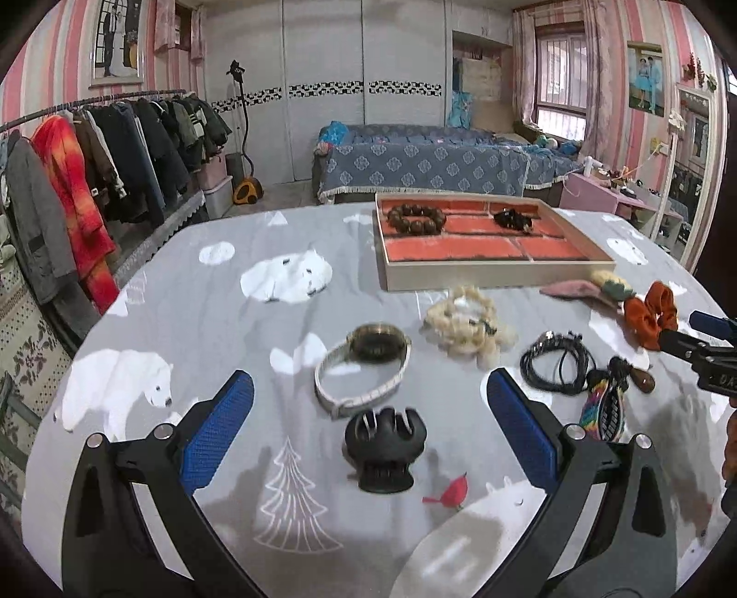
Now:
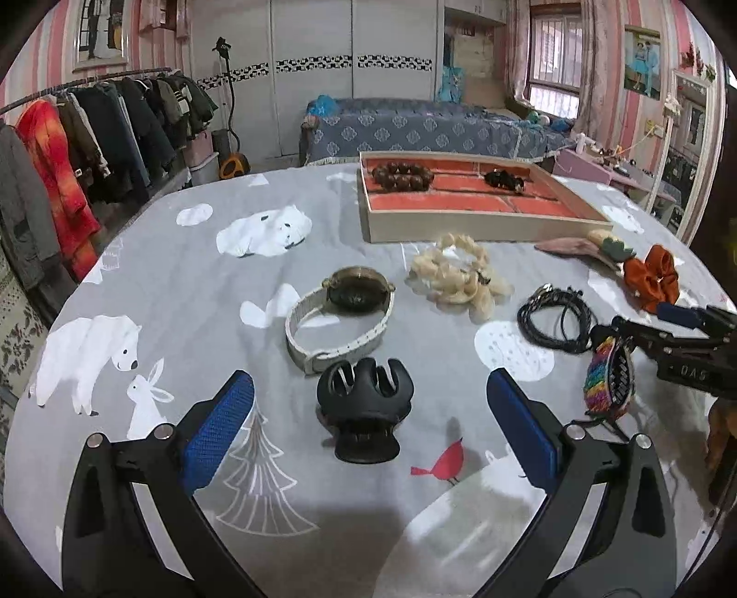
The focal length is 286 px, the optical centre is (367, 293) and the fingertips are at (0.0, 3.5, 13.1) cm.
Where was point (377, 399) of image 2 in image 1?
[395, 441]
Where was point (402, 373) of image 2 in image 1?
[417, 420]
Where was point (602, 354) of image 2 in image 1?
[596, 395]
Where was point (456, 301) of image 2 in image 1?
[466, 350]
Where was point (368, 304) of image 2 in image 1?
[387, 354]
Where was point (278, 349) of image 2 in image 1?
[307, 395]
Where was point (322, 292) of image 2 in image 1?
[346, 346]
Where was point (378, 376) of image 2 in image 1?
[396, 421]
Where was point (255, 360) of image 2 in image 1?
[286, 404]
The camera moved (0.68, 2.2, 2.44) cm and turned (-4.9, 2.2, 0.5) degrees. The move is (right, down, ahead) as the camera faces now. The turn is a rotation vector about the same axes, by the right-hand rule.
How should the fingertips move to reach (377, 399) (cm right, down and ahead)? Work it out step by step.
In image 1: (395, 441)
Lens distortion: too large to triangulate
Depth ~ 12.2 cm
Right of the camera ~ 0.4 cm
Down from the camera ~ 4.8 cm
Offset = (right, down, depth) - fingertips = (0.4, 4.8, 12.2) - (0.0, 3.5, 13.1) = (0.4, 1.3, -0.9) cm
Would the fingertips close on that exact spot? maybe
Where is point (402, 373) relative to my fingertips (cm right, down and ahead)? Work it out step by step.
In image 1: (417, 420)
Lens distortion: too large to triangulate
Depth ~ 13.6 cm
Right of the camera ~ 1.7 cm
Down from the camera ~ 4.0 cm
Offset = (right, down, depth) - fingertips = (1.7, 4.0, 13.6) - (0.0, 3.5, 13.1) = (1.7, 0.5, 0.5) cm
Would the fingertips close on that exact spot? yes
